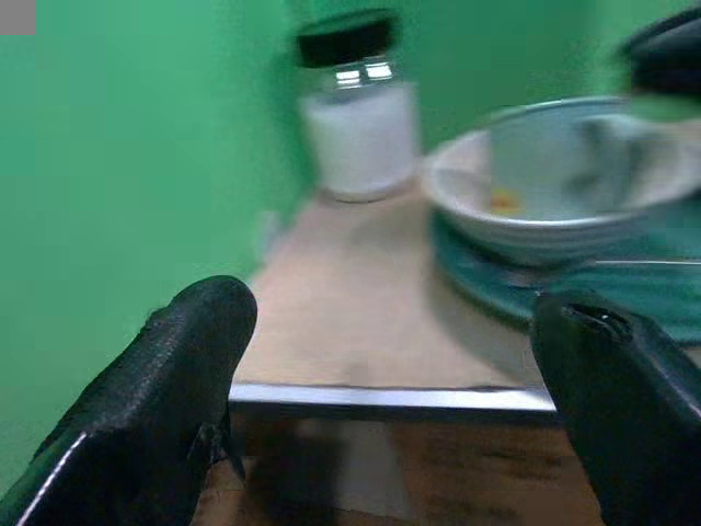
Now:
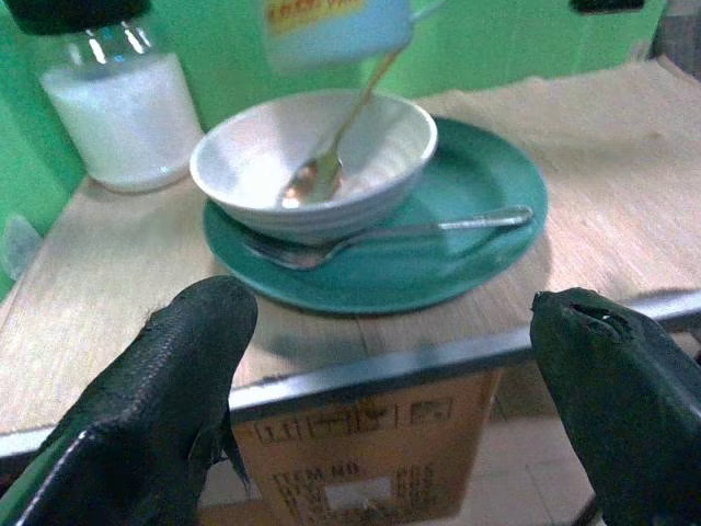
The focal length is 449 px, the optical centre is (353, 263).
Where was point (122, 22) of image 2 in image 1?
[377, 54]
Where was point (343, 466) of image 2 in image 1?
[501, 510]
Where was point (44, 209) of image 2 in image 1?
[285, 210]
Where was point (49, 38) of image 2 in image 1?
[318, 69]
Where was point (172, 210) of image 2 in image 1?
[389, 220]
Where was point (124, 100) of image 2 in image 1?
[364, 120]
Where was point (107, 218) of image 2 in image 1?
[334, 221]
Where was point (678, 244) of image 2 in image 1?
out of view
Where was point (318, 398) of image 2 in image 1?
[533, 417]
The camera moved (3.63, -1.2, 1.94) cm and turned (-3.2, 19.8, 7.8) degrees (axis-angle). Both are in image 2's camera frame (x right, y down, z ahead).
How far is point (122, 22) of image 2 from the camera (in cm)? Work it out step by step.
Same point in image 1: (377, 54)
Lens distortion: small
With the camera's turn undone = (377, 54) rotated by (3.2, -19.8, -7.8) degrees = (183, 20)
Parallax in x = 183 - 122 = 61 px
Pixels from centre = 183 - 353 = -170 px
Depth = (focal length * move right - pixels from centre * move ahead) / parallax = (449 * 3.63 - (-170) * 1.94) / 61 = (1629.87 - (-329.8)) / 61 = 1959.67 / 61 = 32.1 cm
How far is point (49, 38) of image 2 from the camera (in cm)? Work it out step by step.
Same point in image 1: (318, 69)
Lens distortion: small
With the camera's turn undone = (318, 69) rotated by (3.2, -19.8, -7.8) degrees = (115, 35)
Parallax in x = 115 - 49 = 66 px
Pixels from centre = 115 - 353 = -238 px
Depth = (focal length * move right - pixels from centre * move ahead) / parallax = (449 * 3.63 - (-238) * 1.94) / 66 = (1629.87 - (-461.72)) / 66 = 2091.59 / 66 = 31.7 cm
